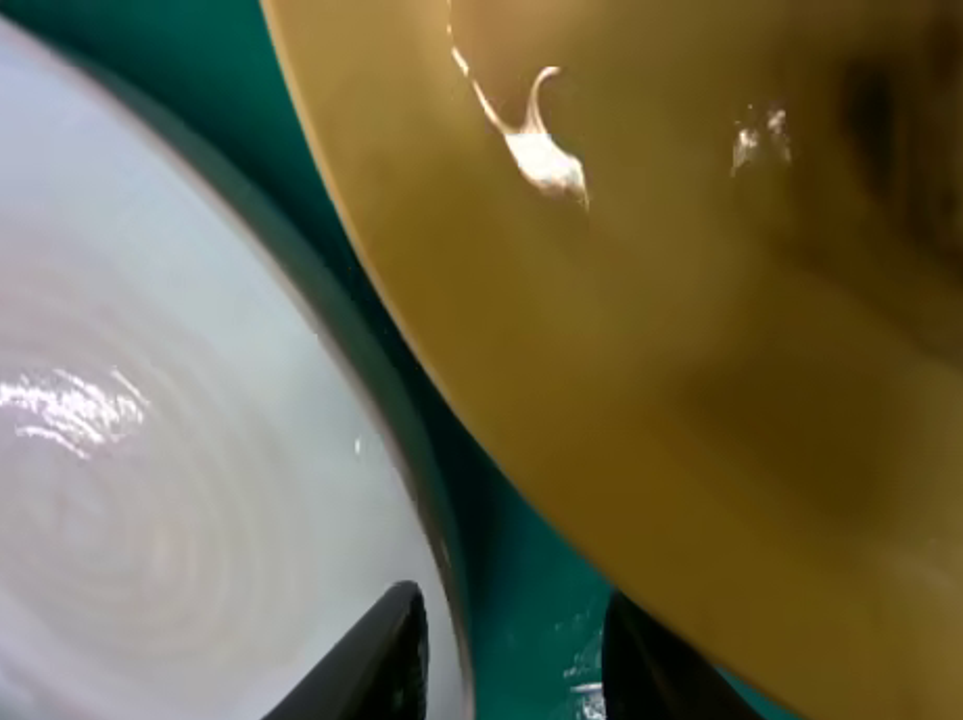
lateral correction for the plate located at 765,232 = right: 0.03 metres
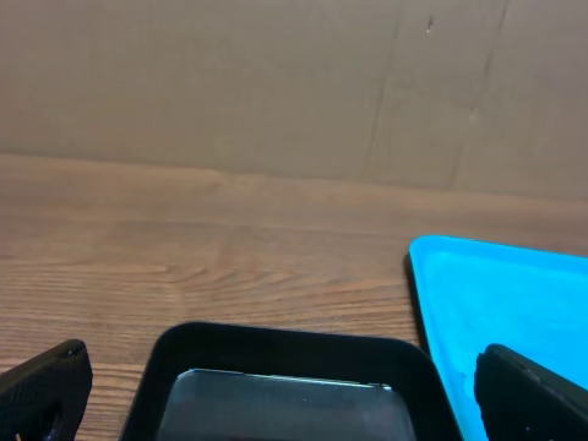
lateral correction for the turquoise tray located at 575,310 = right: 0.29 metres
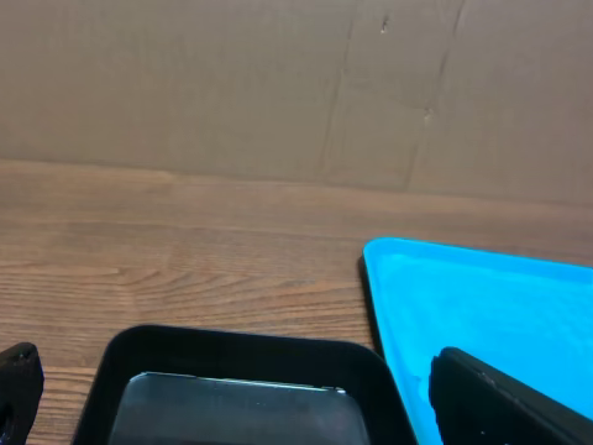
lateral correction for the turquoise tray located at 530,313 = right: 0.29 metres
